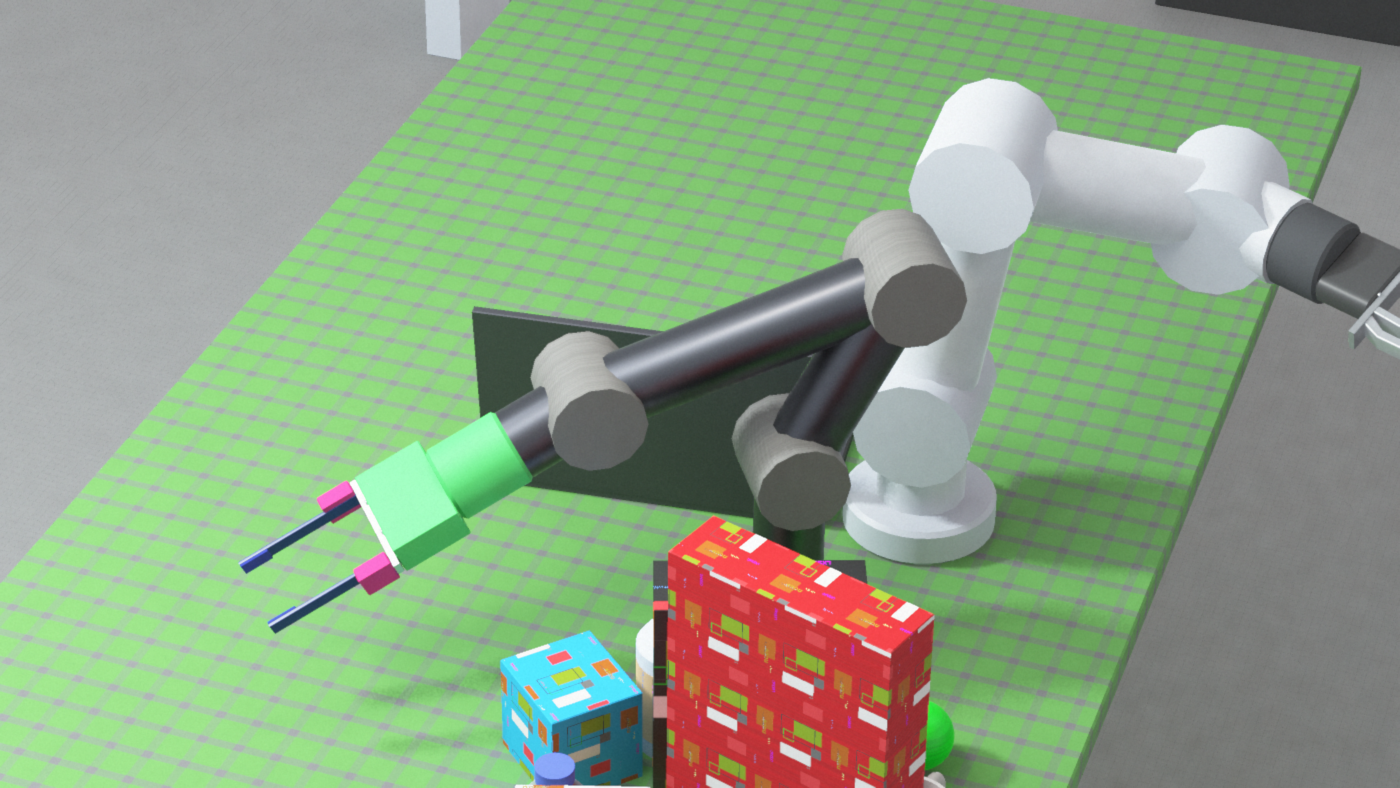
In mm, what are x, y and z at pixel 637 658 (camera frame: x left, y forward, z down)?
(50, 2654, 211)

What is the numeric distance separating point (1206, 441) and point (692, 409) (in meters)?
0.507

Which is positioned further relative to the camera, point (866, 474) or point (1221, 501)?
point (1221, 501)

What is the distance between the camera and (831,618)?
233.3 centimetres

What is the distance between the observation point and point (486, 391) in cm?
292.8

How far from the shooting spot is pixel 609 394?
2633 millimetres

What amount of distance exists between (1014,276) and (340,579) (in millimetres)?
800

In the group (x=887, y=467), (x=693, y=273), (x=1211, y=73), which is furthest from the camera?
(x=1211, y=73)

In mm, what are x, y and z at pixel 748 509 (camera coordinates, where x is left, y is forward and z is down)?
(-43, 2952, 102)

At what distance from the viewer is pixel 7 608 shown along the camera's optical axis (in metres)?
2.842

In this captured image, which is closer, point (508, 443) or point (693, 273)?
point (508, 443)

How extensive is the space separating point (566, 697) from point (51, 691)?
0.452 m

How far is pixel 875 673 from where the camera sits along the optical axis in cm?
232.1

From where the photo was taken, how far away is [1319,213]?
9.105 ft

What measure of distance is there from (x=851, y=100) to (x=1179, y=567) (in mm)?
1002

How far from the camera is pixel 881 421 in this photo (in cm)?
284.3

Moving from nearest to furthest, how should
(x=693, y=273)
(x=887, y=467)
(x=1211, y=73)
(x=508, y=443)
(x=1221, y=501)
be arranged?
(x=508, y=443) < (x=887, y=467) < (x=693, y=273) < (x=1211, y=73) < (x=1221, y=501)

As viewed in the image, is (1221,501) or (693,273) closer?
(693,273)

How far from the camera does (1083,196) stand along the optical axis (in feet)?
8.992

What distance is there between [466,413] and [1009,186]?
648mm

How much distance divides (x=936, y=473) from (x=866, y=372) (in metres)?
0.227

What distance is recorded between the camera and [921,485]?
2868 mm

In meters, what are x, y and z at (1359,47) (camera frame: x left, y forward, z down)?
(-1.084, 5.470, -0.569)
